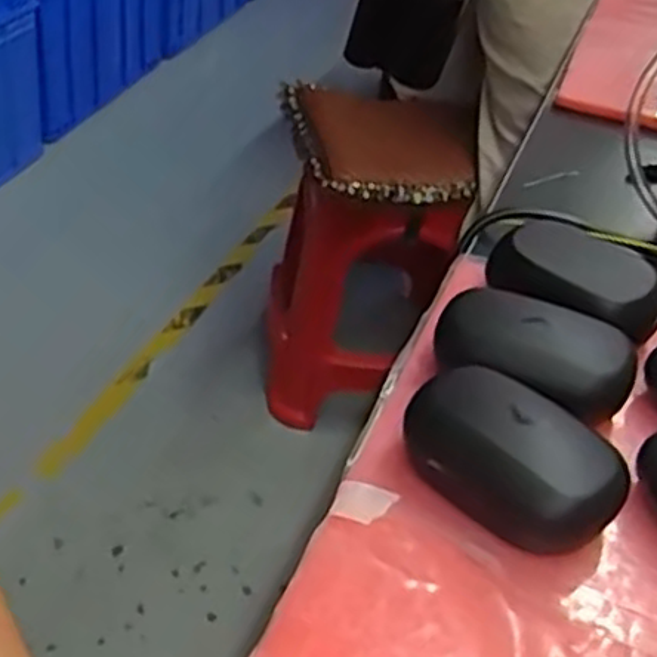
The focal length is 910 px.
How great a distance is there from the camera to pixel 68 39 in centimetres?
192.1

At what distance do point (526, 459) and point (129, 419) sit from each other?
3.740ft

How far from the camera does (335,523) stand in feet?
1.141

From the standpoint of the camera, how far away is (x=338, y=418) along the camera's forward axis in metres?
1.369

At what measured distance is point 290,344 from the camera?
141.8 centimetres

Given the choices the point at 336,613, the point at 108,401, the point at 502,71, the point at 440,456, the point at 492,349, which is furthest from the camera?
the point at 108,401

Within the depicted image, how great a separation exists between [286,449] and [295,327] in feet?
0.616

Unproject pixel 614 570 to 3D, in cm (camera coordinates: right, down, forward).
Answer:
(10.7, 9.0, 34.0)

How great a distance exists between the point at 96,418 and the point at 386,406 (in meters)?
1.072

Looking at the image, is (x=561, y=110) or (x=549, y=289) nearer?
(x=549, y=289)

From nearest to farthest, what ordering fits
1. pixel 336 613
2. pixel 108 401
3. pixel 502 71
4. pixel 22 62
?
pixel 336 613
pixel 502 71
pixel 108 401
pixel 22 62

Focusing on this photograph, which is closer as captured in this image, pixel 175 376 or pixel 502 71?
pixel 502 71

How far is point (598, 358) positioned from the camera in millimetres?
386

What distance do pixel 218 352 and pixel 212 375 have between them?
71mm

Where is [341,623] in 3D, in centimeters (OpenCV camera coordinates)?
(0.4, 10.1, 31.2)

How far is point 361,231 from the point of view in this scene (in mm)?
1211

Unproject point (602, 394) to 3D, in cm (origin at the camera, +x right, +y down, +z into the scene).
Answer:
(11.7, 2.8, 38.8)

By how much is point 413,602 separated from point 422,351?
13.5cm

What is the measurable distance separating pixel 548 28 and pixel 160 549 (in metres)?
0.816

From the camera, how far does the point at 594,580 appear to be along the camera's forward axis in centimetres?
33.4

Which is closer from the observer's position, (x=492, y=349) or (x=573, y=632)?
(x=573, y=632)

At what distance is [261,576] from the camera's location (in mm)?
1185

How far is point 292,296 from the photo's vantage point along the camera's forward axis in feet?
4.662
